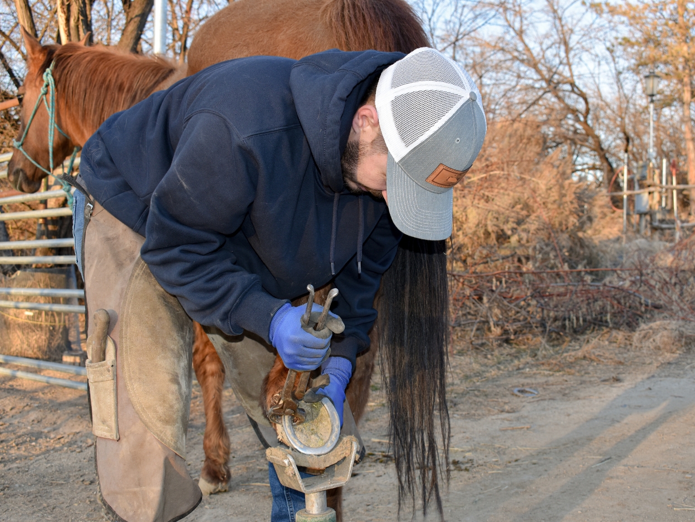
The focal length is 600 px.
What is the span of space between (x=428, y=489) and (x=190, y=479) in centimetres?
104

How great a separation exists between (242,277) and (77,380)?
3842 mm

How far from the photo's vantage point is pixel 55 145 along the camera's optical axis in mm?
4020

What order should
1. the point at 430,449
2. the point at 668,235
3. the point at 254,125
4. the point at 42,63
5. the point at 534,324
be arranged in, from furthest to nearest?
1. the point at 668,235
2. the point at 534,324
3. the point at 42,63
4. the point at 430,449
5. the point at 254,125

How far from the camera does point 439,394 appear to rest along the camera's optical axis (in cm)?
240

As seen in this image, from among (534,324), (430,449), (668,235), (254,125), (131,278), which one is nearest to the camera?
(254,125)

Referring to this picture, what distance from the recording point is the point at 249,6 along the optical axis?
3.17 meters

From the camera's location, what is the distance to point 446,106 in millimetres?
1510

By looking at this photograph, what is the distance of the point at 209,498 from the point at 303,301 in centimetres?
131

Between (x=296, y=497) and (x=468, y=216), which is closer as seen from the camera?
(x=296, y=497)

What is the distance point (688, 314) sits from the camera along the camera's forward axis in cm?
523

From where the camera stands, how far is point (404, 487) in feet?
7.88

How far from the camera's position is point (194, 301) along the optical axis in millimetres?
1603

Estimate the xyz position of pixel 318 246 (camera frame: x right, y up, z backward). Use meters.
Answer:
(-0.08, 0.04, -1.79)

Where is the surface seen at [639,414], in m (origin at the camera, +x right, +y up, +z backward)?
(1.73, -0.91, -3.55)

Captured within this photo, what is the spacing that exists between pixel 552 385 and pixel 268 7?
3.17 metres

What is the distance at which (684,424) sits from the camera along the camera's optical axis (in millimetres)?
3308

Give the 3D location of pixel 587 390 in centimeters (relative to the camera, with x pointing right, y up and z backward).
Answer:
(166, -89, -417)

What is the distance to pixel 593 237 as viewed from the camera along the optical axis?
7.33 m

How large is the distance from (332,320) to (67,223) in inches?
209

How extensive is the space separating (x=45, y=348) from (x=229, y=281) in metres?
4.24

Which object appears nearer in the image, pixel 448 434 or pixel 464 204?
pixel 448 434

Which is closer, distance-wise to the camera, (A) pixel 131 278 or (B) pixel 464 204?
(A) pixel 131 278
